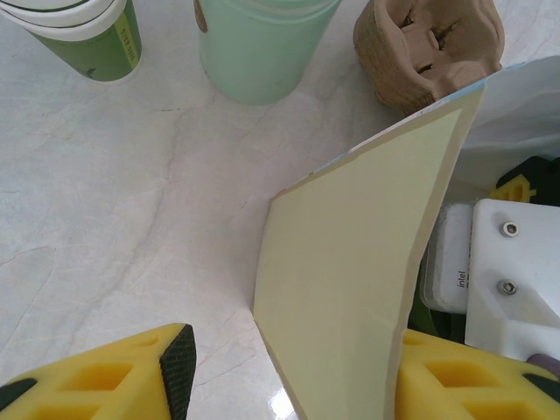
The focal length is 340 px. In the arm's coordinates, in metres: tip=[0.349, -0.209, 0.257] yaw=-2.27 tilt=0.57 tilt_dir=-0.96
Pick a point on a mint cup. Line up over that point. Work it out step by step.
Mint cup: at (262, 44)
Going straight down, the gripper lands at: (235, 272)
Offset right in the image ≈ 0.012 m
Offset up in the image ≈ 0.161 m
Image right, in the arm's axes = (cos(yaw), sin(yaw)) = (cos(-2.27), sin(-2.27)) = (-0.644, -0.765)
Image up, in the arm's axes = (-sin(yaw), cos(yaw)) = (0.765, -0.644)
Move = offset right × image right + offset up × image up = 0.012 × (-0.644, -0.765) + 0.161 × (0.765, -0.644) = (0.115, -0.113) m
Goal = tip + move = (0.349, -0.209) + (0.115, -0.113) = (0.464, -0.322) m
Distance to move = √(0.115² + (-0.113)²) = 0.161 m
Already lined up (within 0.02 m)? 0.161 ≥ 0.02, so no
